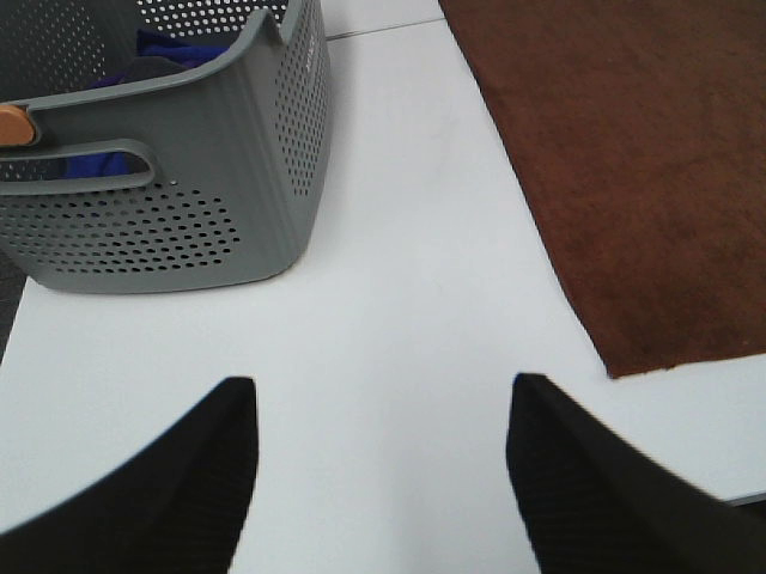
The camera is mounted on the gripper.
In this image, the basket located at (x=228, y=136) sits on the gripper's left.
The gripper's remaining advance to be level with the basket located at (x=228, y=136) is 26.3 centimeters.
